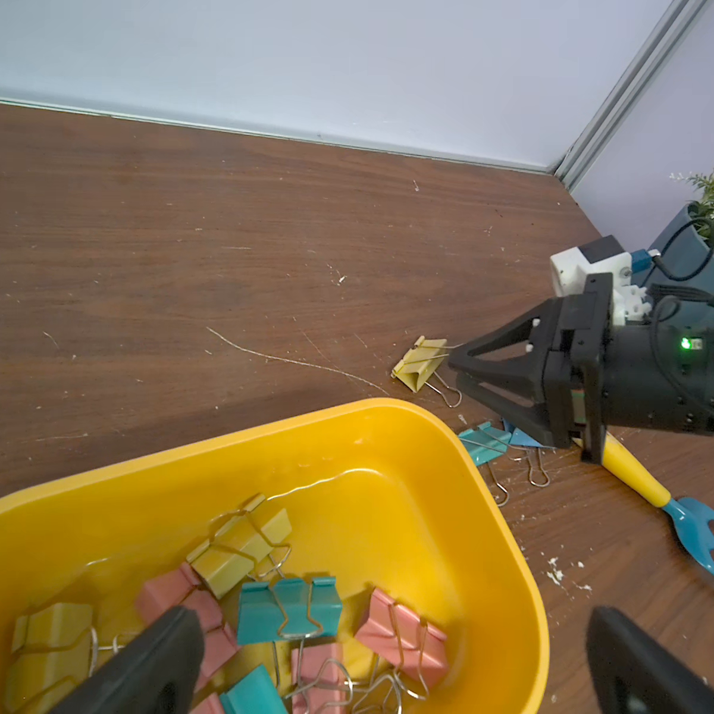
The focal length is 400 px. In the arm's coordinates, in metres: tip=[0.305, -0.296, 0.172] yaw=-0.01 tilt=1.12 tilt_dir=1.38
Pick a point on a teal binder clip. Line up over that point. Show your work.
Teal binder clip: pixel (290, 608)
Spot straight below the gripper: (288, 655)
Error right in the image: about -0.004 m
Error up in the image: about 0.018 m
Image right, in the arm's axes = (cos(yaw), sin(yaw)) = (cos(-0.01), sin(-0.01)) = (1.000, -0.010)
Image up, in the arm's axes = (-sin(yaw), cos(yaw)) = (0.010, 1.000)
Move = error right * image right + error up * image up = -0.004 * (1.000, -0.010) + 0.018 * (0.010, 1.000) = (-0.004, 0.018) m
Goal = tip + move = (0.305, -0.296) + (-0.004, 0.018) = (0.301, -0.278) m
Distance to move = sqrt((-0.004)^2 + 0.018^2) = 0.018 m
Lined up to begin with (within 0.02 m)? 0.018 < 0.02, so yes
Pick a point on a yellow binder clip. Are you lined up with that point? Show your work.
Yellow binder clip: pixel (413, 370)
Spot straight below the gripper: (288, 655)
Error right in the image: about 0.075 m
Error up in the image: about 0.186 m
Image right, in the arm's axes = (cos(yaw), sin(yaw)) = (cos(-0.01), sin(-0.01)) = (1.000, -0.010)
Image up, in the arm's axes = (-sin(yaw), cos(yaw)) = (0.010, 1.000)
Move = error right * image right + error up * image up = 0.075 * (1.000, -0.010) + 0.186 * (0.010, 1.000) = (0.077, 0.185) m
Goal = tip + move = (0.305, -0.296) + (0.077, 0.185) = (0.382, -0.111) m
Distance to move = sqrt(0.077^2 + 0.185^2) = 0.200 m
Lined up (within 0.02 m)? 0.200 >= 0.02, so no
